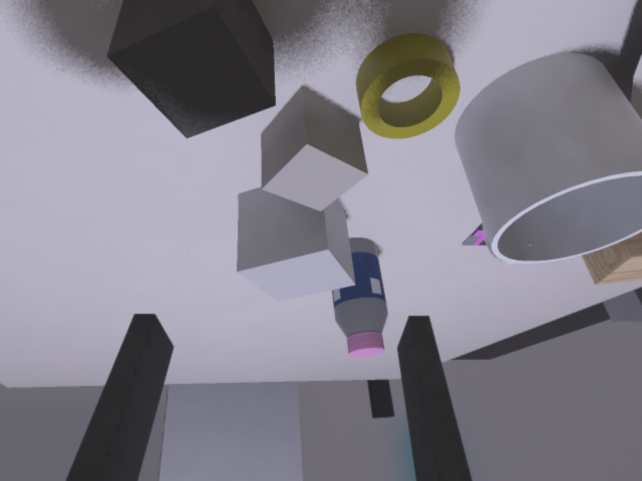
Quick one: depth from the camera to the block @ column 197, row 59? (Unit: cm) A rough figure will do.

It's about 14 centimeters away.

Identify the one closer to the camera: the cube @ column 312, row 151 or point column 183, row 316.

The cube @ column 312, row 151.

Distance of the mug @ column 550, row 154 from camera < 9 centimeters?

No

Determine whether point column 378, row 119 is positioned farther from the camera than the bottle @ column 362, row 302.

No

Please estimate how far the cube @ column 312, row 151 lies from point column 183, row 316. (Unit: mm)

Looks like 367 millimeters.

